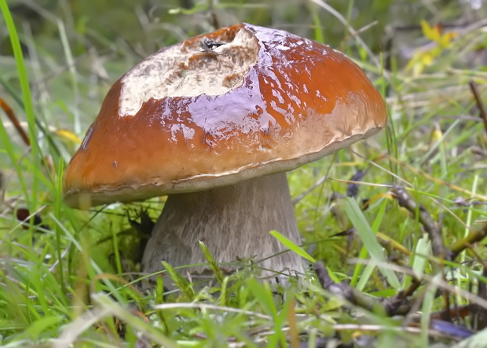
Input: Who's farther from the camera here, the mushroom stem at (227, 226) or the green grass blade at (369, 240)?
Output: mushroom stem
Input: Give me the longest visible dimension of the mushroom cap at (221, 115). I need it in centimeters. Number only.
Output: 13.9
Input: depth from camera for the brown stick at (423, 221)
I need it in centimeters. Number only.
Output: 31.9
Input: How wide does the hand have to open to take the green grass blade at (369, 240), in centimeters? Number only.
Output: 0.5
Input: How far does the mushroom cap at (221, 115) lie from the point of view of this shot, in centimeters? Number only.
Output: 31.5
